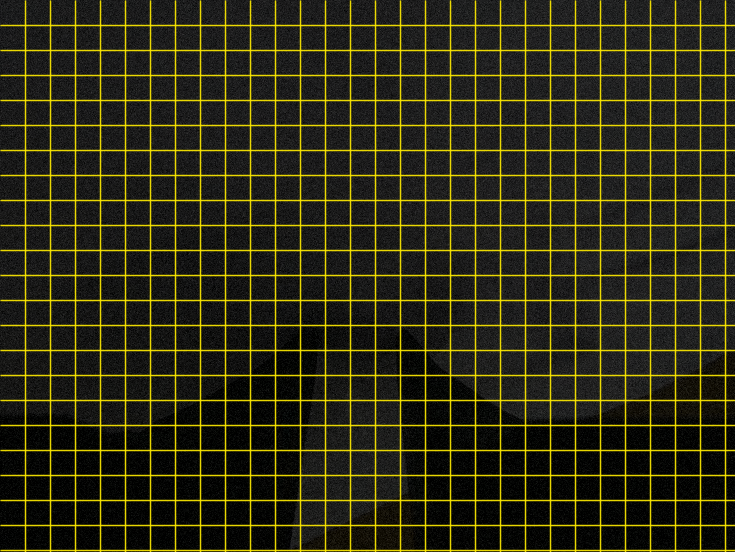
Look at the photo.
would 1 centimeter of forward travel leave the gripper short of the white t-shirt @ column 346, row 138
Yes.
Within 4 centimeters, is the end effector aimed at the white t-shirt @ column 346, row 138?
No.
